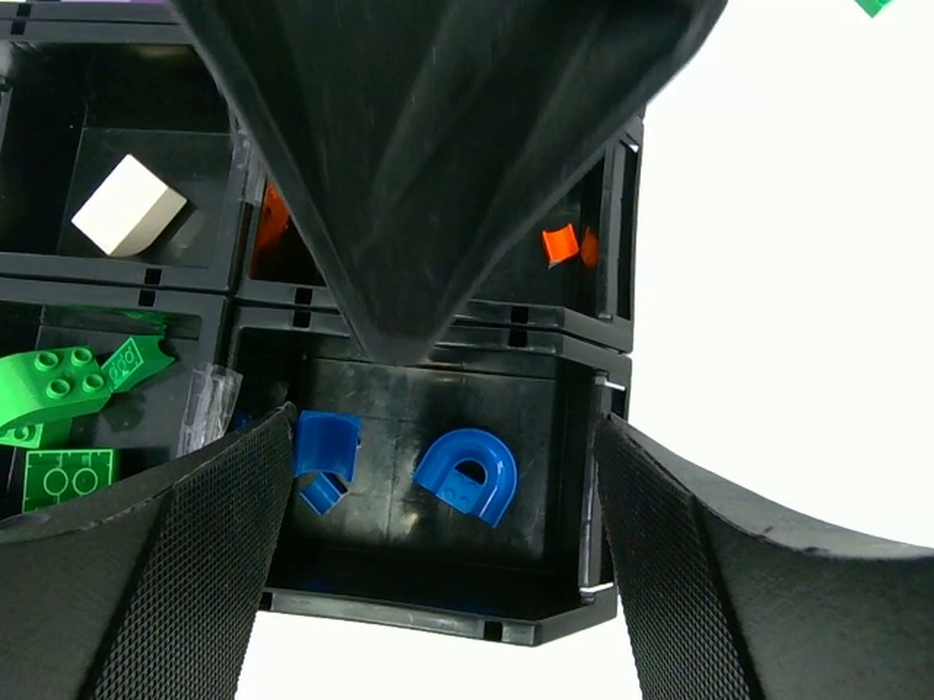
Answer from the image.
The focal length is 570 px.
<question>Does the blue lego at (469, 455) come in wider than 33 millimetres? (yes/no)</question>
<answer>Yes</answer>
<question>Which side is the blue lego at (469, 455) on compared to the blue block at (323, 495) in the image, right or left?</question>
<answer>Right</answer>
